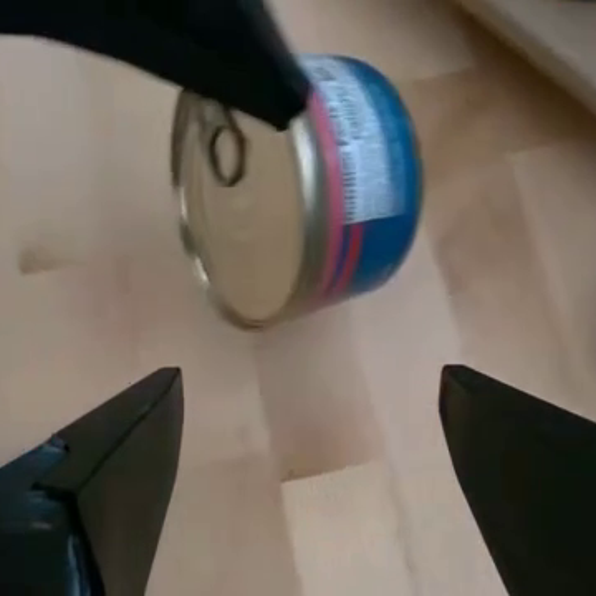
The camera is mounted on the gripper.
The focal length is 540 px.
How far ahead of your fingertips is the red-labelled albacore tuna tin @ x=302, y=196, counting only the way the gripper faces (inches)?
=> Roughly 1.5 inches.
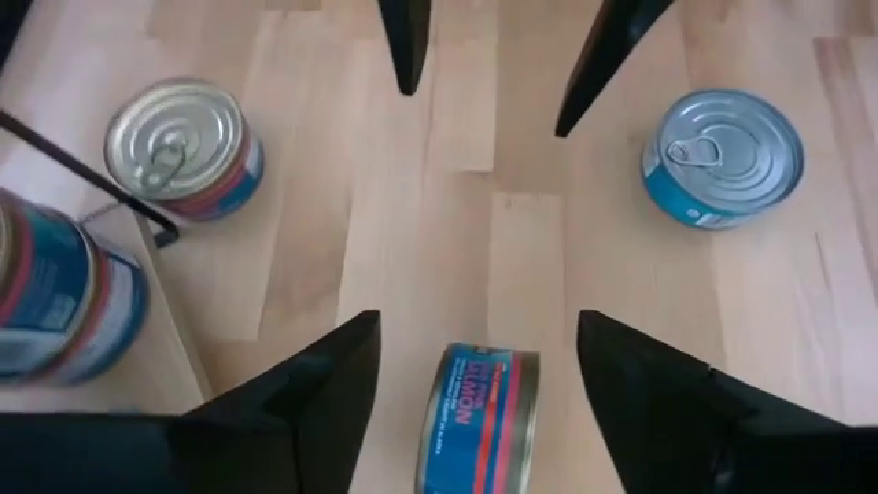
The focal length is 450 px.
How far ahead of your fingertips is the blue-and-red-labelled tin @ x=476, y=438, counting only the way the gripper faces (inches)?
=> Roughly 1.9 inches.
